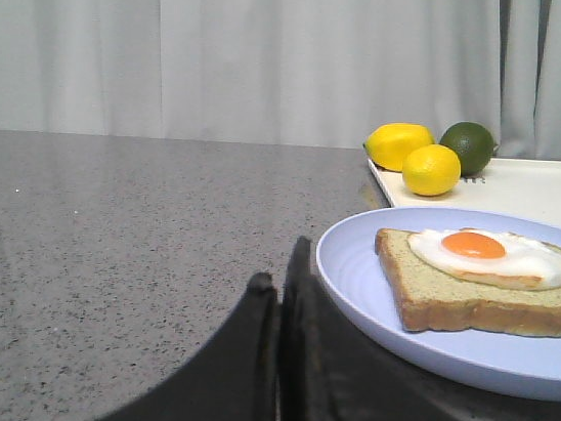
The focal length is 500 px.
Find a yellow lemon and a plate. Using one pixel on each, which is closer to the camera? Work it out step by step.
Yellow lemon: at (433, 167), depth: about 53.7 cm
Plate: at (526, 374), depth: about 22.1 cm
Depths: 22.1 < 53.7
Closer to the camera: plate
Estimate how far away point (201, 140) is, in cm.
79.3
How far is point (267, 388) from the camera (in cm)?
7.8
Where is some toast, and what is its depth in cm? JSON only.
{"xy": [435, 300], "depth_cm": 29.6}
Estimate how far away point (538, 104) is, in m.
0.77
